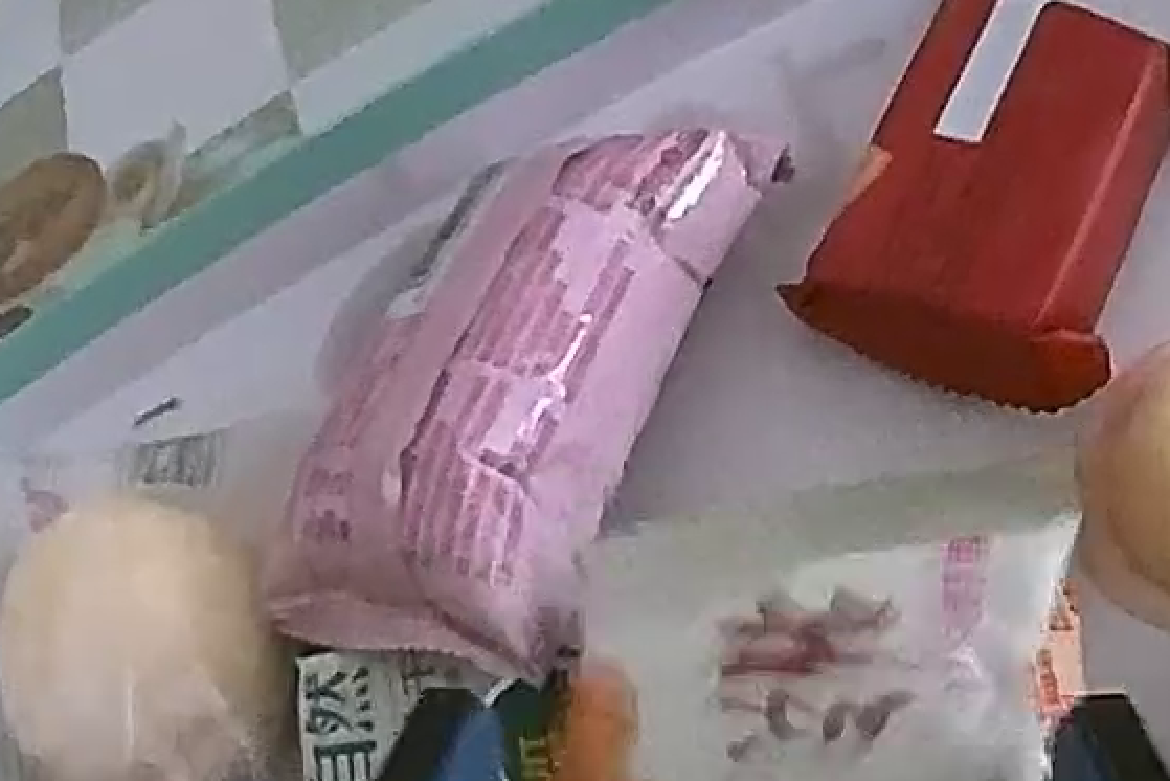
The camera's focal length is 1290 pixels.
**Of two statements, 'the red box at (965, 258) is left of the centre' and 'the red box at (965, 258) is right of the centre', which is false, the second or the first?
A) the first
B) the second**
A) the first

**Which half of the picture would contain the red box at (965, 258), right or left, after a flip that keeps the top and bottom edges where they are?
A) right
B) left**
B) left

